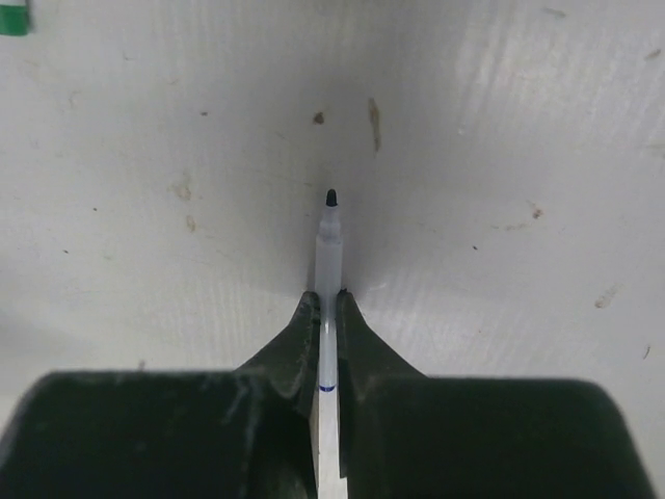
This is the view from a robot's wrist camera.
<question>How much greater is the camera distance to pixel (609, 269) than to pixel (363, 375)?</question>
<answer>~5.6cm</answer>
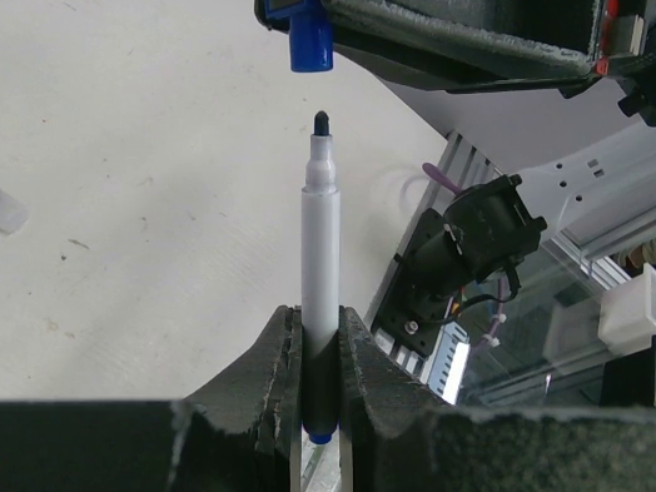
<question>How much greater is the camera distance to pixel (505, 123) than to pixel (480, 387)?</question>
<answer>~20.3cm</answer>
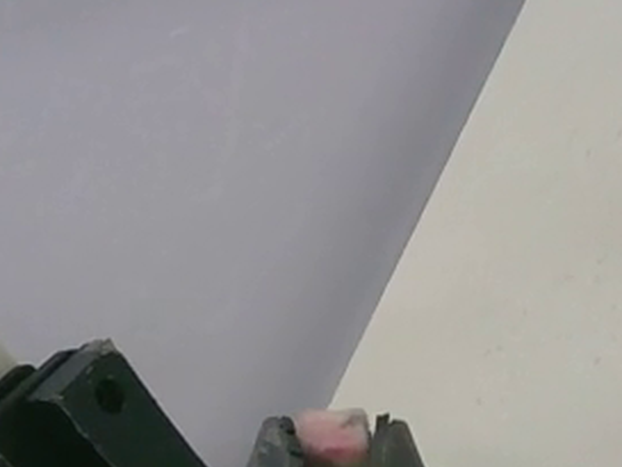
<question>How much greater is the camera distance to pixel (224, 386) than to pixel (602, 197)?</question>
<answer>~19.2cm</answer>
